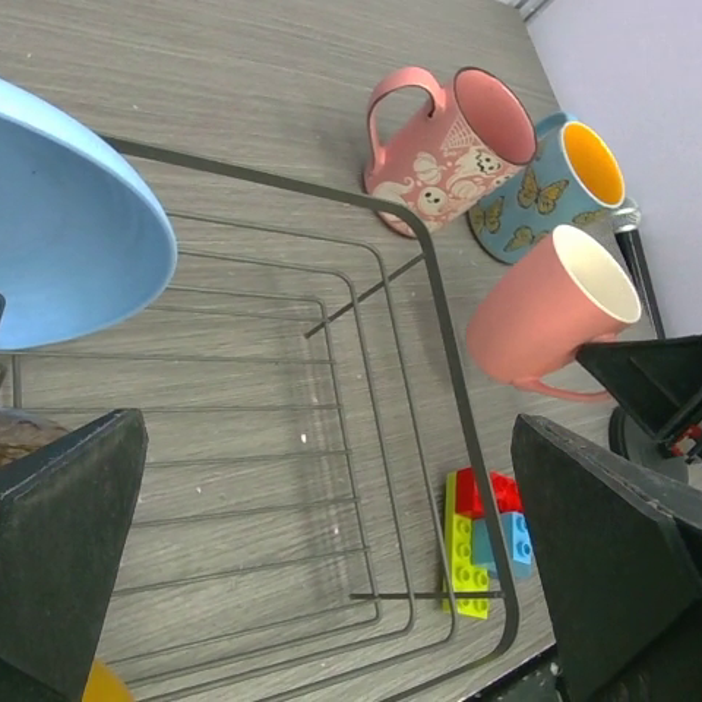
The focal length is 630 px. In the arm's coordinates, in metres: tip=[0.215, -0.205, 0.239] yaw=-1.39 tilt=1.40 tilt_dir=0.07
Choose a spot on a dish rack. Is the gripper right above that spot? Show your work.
Dish rack: pixel (366, 620)
Spot straight below the gripper: (77, 566)
Error right in the image ≈ 0.177 m
Error up in the image ≈ -0.016 m
Image right, in the arm's axes = (cos(yaw), sin(yaw)) = (cos(-1.39), sin(-1.39)) = (0.180, -0.984)
Image up, in the arm's axes = (-sin(yaw), cos(yaw)) = (0.984, 0.180)
Move = error right * image right + error up * image up = 0.177 * (0.180, -0.984) + (-0.016) * (0.984, 0.180) = (0.016, -0.177) m
Target = tip + move = (0.215, -0.205) + (0.016, -0.177) = (0.231, -0.382) m
Distance to move = sqrt(0.016^2 + (-0.177)^2) = 0.178 m
Lined up (within 0.02 m)? 0.178 >= 0.02, so no
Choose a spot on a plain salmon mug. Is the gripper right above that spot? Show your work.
Plain salmon mug: pixel (559, 306)
Spot straight below the gripper: (77, 566)
Error right in the image ≈ 0.235 m
Error up in the image ≈ 0.163 m
Image right, in the arm's axes = (cos(yaw), sin(yaw)) = (cos(-1.39), sin(-1.39)) = (0.180, -0.984)
Image up, in the arm's axes = (-sin(yaw), cos(yaw)) = (0.984, 0.180)
Move = error right * image right + error up * image up = 0.235 * (0.180, -0.984) + 0.163 * (0.984, 0.180) = (0.203, -0.202) m
Target = tip + move = (0.215, -0.205) + (0.203, -0.202) = (0.418, -0.407) m
Distance to move = sqrt(0.203^2 + (-0.202)^2) = 0.286 m
Lined up (within 0.02 m)? 0.286 >= 0.02, so no
